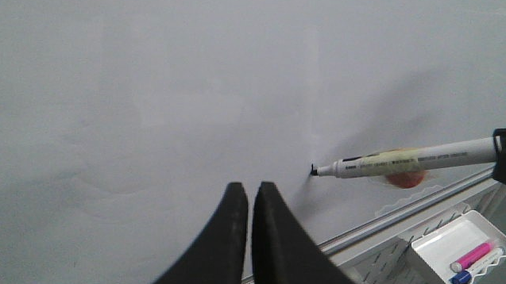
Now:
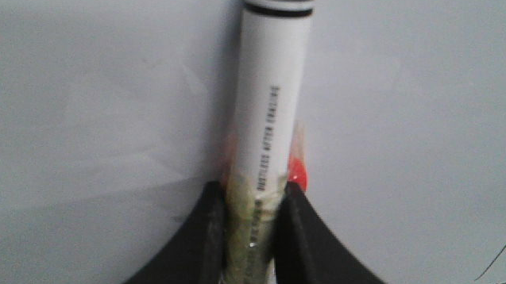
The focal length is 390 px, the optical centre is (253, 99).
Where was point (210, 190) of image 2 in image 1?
on the gripper
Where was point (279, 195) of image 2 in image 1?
moved
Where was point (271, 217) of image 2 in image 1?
moved
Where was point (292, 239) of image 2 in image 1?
on the gripper
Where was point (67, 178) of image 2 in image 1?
[31, 183]
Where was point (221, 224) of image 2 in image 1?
on the gripper
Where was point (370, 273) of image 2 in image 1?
on the gripper
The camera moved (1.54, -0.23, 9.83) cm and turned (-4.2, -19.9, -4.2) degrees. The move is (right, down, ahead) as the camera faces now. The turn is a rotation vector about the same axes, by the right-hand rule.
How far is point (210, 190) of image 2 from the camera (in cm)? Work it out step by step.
Same point in image 1: it moves with the camera, so can't triangulate
Depth by eye ≈ 10.4 cm
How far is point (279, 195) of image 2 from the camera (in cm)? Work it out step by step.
Same point in image 1: it moved, so can't triangulate
Depth by eye ≈ 10.0 cm
